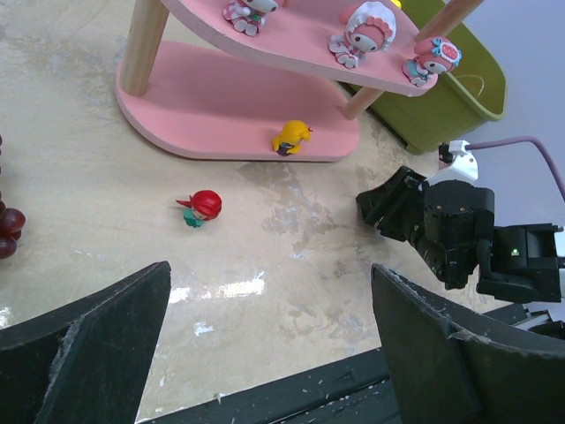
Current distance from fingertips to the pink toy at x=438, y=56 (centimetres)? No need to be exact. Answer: 35
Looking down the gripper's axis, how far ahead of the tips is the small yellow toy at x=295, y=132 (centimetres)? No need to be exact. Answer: 30
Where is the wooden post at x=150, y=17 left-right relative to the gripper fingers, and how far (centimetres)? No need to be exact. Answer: left: 12
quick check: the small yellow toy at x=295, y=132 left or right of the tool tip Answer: right
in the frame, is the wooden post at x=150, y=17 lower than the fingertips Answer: no
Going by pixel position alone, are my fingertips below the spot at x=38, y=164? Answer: yes
